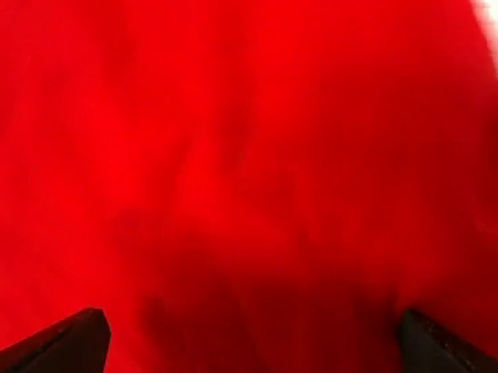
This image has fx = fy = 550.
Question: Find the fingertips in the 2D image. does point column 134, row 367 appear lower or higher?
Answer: lower

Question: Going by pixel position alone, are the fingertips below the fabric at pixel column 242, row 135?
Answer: yes

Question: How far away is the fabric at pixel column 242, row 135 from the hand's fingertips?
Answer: 50 mm

